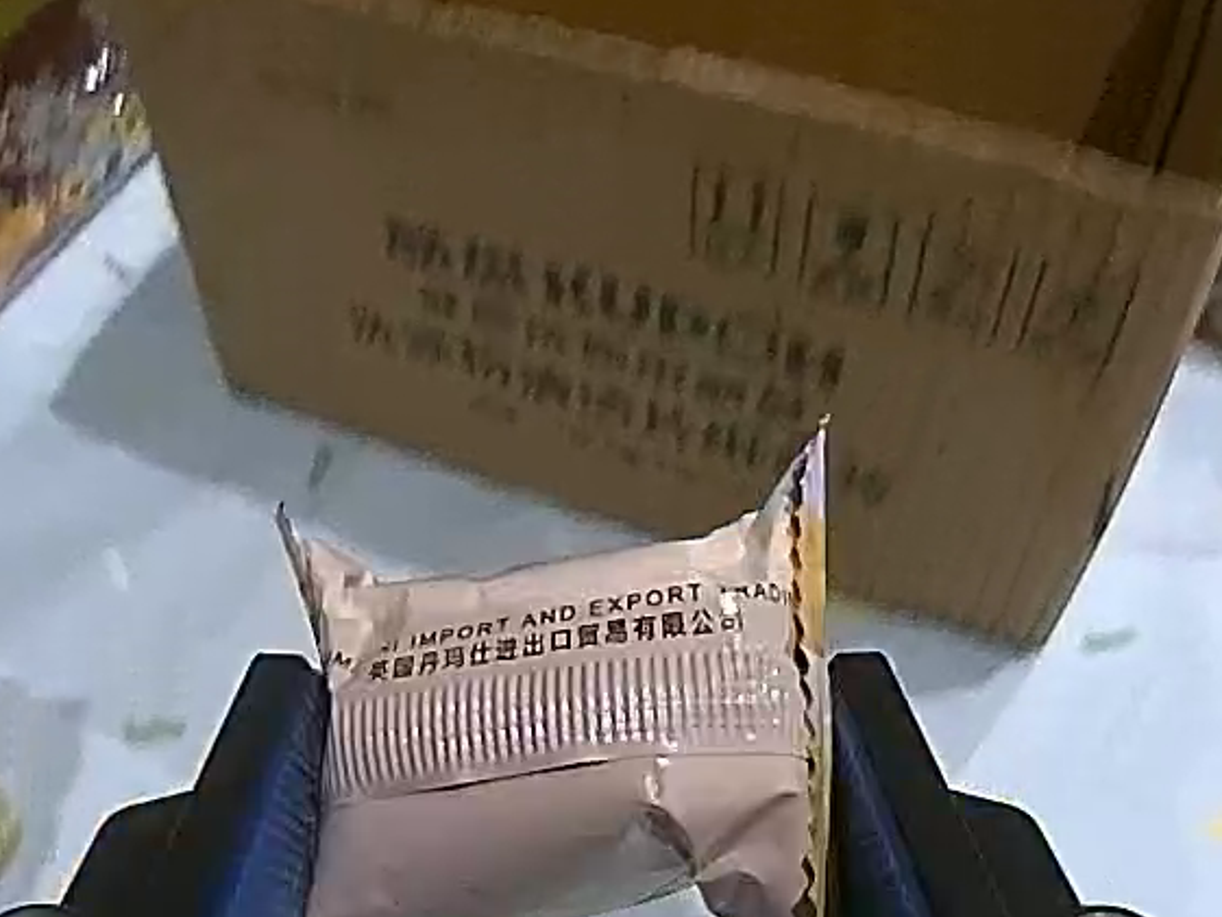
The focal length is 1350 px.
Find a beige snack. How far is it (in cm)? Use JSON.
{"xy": [565, 739], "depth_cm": 10.3}
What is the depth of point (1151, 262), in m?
0.21
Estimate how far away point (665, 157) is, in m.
0.24
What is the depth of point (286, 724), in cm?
10.4
